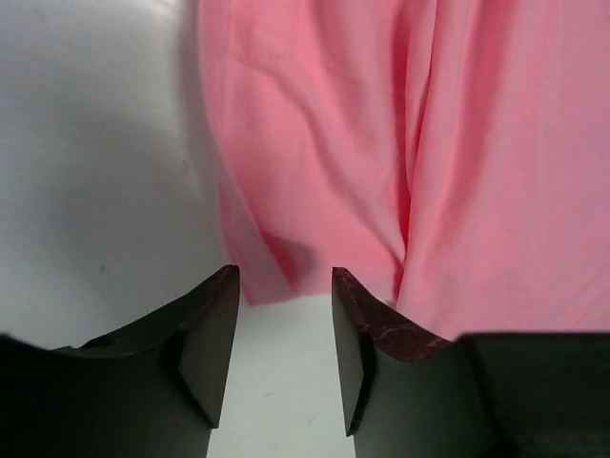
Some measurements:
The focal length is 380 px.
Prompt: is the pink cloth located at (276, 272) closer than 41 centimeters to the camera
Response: yes

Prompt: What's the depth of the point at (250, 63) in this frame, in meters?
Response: about 0.133 meters

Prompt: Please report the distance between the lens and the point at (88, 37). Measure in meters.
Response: about 0.113 meters

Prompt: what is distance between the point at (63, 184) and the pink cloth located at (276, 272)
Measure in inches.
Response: about 3.7 inches

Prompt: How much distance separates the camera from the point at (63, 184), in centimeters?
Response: about 12.9 centimeters

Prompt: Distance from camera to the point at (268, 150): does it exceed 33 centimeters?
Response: no

